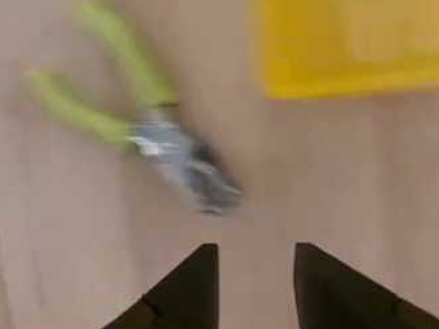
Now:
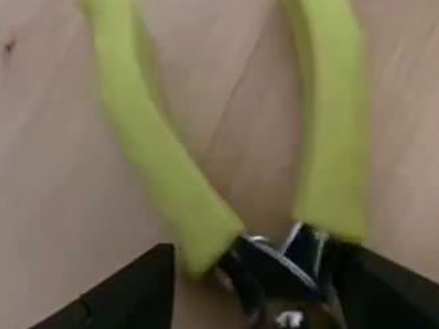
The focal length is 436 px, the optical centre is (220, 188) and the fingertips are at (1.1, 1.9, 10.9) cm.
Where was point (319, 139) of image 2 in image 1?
[127, 77]
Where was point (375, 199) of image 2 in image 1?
[171, 77]
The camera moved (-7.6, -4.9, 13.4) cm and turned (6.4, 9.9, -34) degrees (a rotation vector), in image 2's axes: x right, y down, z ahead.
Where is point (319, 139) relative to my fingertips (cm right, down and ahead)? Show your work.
Match in image 1: (127, 77)
Lens distortion: small
With the camera's turn undone = (127, 77) rotated by (-6.4, -9.9, 34) degrees = (119, 67)
Parallax in x = 119 − 319 = -200 px
Pixels from centre = 119 − 220 = -101 px
Depth = (focal length × move right − pixels from centre × move ahead) ÷ parallax = (436 × (-7.6) − (-101) × 13.4) ÷ (-200) = (-3313.6 − (-1353.4)) ÷ (-200) = -1960.2 ÷ (-200) = 9.8 cm
Right of the camera = (x − centre x) × depth ÷ focal length = (319 − 220) × 9.8 ÷ 436 = 2.2 cm
Down from the camera = (y − centre y) × depth ÷ focal length = (139 − 188) × 9.8 ÷ 436 = -1.1 cm
Offset = (right, down, depth) − fingertips = (2.2, -1.1, 9.8) − (1.1, 1.9, 10.9) = (1.1, -3.0, -1.1) cm
Would the fingertips close on that exact spot? no
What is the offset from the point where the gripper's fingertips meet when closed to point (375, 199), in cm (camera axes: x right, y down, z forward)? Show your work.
Match in image 1: (171, 77)
Lens distortion: small
With the camera's turn undone = (171, 77) rotated by (-6.4, -9.9, 34) degrees = (156, 93)
Parallax in x = 156 − 375 = -219 px
Pixels from centre = 156 − 220 = -64 px
Depth = (focal length × move right − pixels from centre × move ahead) ÷ parallax = (436 × (-7.6) − (-64) × 13.4) ÷ (-219) = (-3313.6 − (-857.6)) ÷ (-219) = -2456 ÷ (-219) = 11.2 cm
Right of the camera = (x − centre x) × depth ÷ focal length = (375 − 220) × 11.2 ÷ 436 = 4.0 cm
Down from the camera = (y − centre y) × depth ÷ focal length = (199 − 188) × 11.2 ÷ 436 = 0.3 cm
Offset = (right, down, depth) − fingertips = (4.0, 0.3, 11.2) − (1.1, 1.9, 10.9) = (2.9, -1.6, 0.3) cm
Would the fingertips close on that exact spot? maybe
